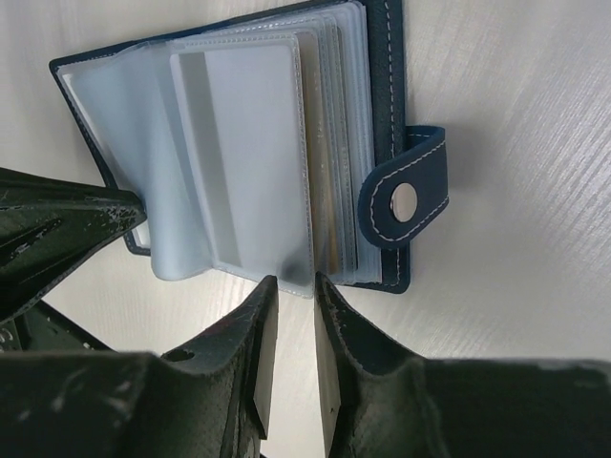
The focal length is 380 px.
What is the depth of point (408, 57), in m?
0.111
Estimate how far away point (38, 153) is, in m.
0.219
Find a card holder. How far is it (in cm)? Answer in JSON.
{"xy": [338, 205], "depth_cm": 12.9}
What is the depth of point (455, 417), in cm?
3.1
